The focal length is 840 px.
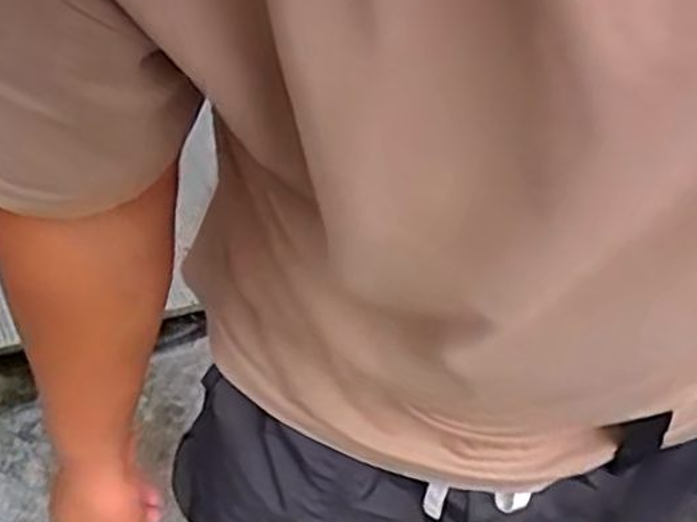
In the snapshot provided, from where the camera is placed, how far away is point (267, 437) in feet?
2.036

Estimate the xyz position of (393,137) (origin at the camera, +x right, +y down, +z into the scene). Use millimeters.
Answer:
(14, -38, 273)

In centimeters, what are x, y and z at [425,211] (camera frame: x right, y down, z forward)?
(2.6, -1.6, 29.6)

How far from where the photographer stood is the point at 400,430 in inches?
22.60

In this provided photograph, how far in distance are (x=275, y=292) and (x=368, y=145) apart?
0.201 meters

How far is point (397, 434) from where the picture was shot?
0.577m

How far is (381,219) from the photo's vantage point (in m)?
0.303

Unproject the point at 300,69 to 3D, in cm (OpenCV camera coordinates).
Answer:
(-1.5, -5.6, 25.8)

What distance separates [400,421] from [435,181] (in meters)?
0.318

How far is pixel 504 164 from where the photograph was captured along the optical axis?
0.886 ft

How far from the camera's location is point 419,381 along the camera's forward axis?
416 mm

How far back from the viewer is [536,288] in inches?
12.38

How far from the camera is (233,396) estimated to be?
0.614 metres

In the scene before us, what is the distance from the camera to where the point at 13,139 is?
32.9cm
